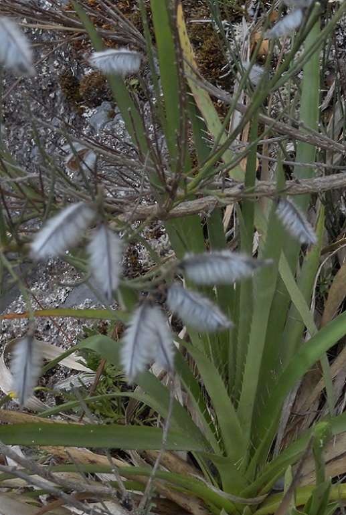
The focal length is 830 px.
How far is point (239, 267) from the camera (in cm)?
29.6
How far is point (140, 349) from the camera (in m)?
0.309
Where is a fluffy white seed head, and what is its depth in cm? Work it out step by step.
Location: (219, 267)
Edge pixels: (181, 268), (268, 263)
Apparent size = √((268 - 181)² + (268 - 263)²) = 87 px
Actual size ≈ 3.1 cm
Depth = focal length · actual size / apparent size = 830 · 3.1 / 87 = 29.6 cm
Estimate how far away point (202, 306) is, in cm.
30.5
